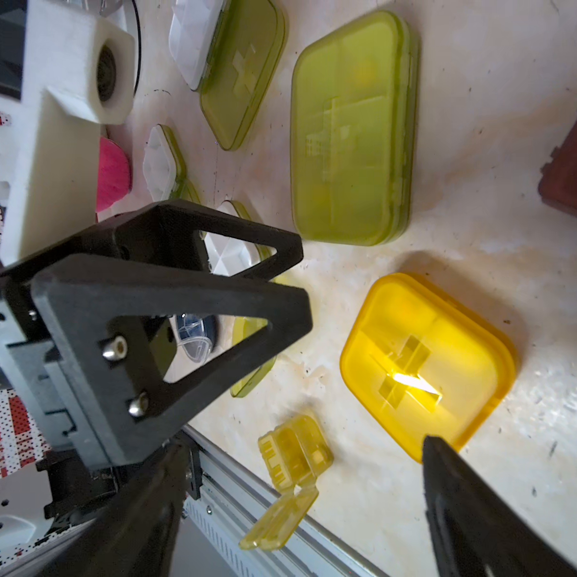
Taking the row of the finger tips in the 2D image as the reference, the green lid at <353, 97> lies above it.
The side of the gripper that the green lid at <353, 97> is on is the right.
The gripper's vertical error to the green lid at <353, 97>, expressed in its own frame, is 0.09 m up.
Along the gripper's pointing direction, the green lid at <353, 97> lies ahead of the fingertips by 0.11 m.
